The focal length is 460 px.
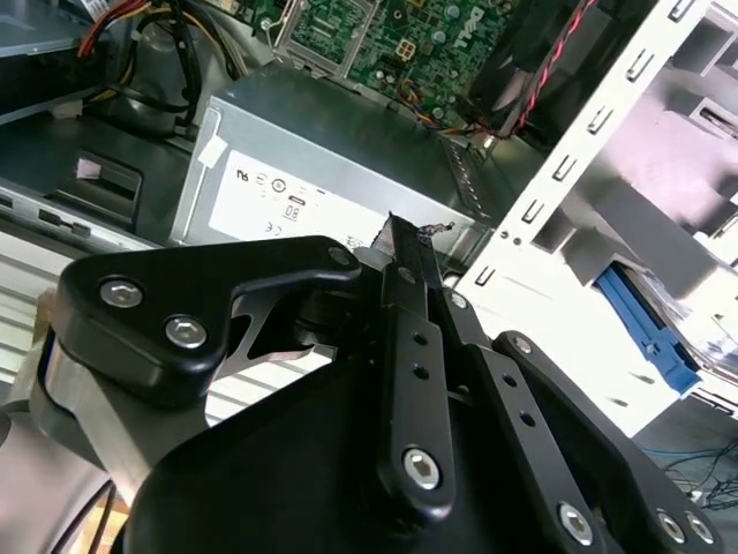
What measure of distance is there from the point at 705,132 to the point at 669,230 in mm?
108

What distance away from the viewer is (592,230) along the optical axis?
38.2cm

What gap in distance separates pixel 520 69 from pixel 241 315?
0.201m

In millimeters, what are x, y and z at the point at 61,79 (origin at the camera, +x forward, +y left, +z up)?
(277, 188, 120)

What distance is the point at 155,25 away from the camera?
1.004ft

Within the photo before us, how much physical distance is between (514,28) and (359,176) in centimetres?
13.2

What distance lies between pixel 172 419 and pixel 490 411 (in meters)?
0.055

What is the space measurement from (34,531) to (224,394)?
19.1 centimetres

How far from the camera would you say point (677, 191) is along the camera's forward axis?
360 mm

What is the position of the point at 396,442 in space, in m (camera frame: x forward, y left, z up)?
(0.065, -0.004, -0.024)

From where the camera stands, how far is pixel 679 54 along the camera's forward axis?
0.960 ft

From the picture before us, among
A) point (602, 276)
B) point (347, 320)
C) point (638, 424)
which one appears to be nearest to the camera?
point (347, 320)

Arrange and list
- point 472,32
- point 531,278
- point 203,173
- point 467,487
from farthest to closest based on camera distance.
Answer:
point 531,278 > point 472,32 > point 203,173 > point 467,487

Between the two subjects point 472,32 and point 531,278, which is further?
point 531,278

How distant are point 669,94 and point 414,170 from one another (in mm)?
222

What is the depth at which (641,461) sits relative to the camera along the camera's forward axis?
0.090 metres

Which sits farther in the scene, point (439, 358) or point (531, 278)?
point (531, 278)

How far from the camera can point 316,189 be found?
21.3cm

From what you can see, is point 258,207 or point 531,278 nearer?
point 258,207

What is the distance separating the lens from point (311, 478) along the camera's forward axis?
0.063m

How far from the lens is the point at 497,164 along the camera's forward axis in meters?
0.282

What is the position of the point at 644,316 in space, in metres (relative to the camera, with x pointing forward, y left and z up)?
(0.311, -0.190, -0.029)

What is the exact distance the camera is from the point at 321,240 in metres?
0.116
